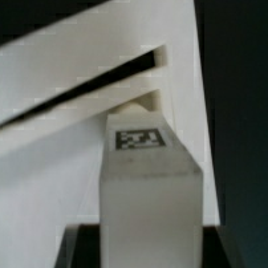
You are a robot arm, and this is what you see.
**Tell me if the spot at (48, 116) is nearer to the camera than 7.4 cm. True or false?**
False

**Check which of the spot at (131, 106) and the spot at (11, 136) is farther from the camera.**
The spot at (131, 106)

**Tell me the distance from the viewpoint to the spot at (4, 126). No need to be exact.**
11 cm

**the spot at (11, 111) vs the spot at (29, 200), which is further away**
The spot at (29, 200)

